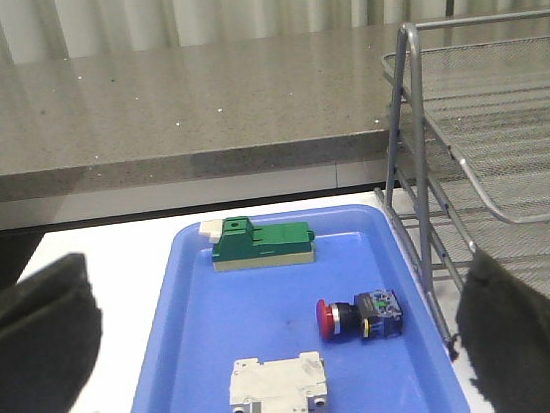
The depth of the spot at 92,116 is 80.9 cm.
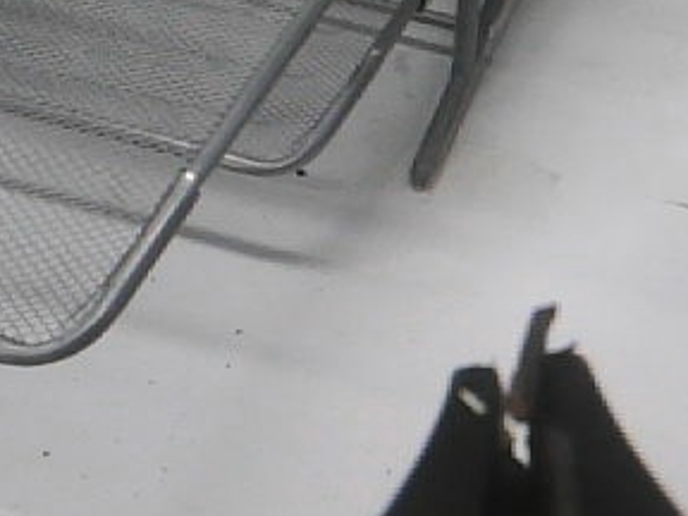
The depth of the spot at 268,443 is 39.6 cm.
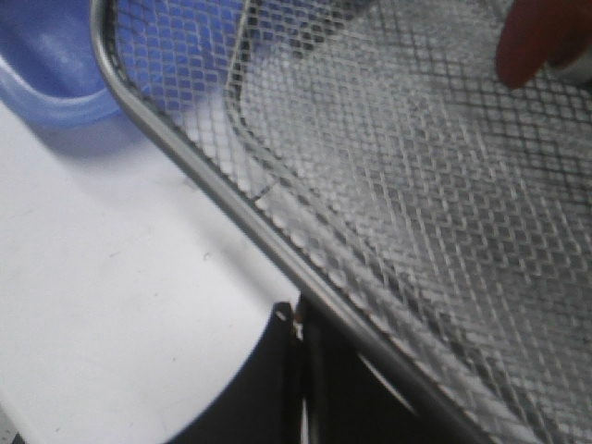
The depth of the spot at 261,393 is 7.4 cm.
